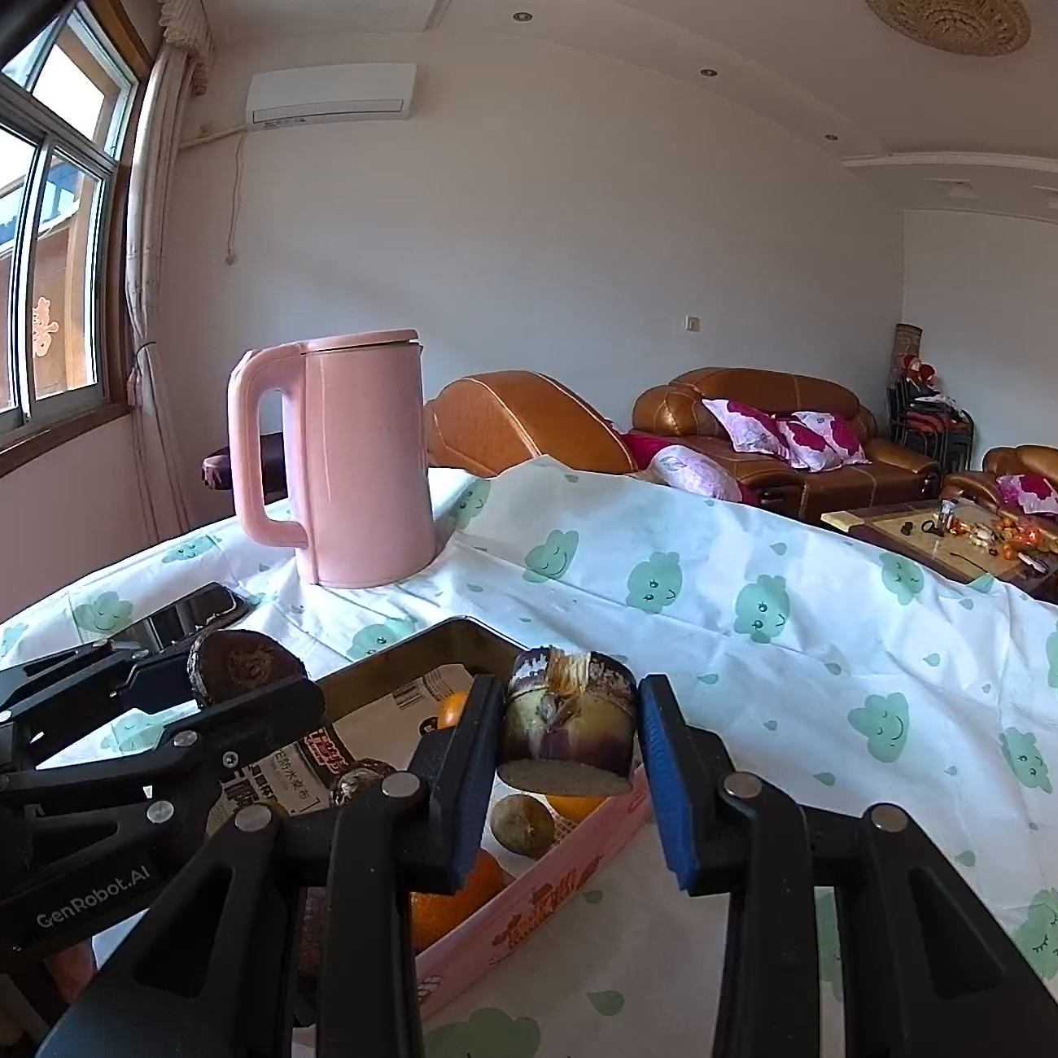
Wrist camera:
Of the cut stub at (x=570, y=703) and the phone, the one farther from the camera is the phone.
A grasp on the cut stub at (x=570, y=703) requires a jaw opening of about 2.9 centimeters.
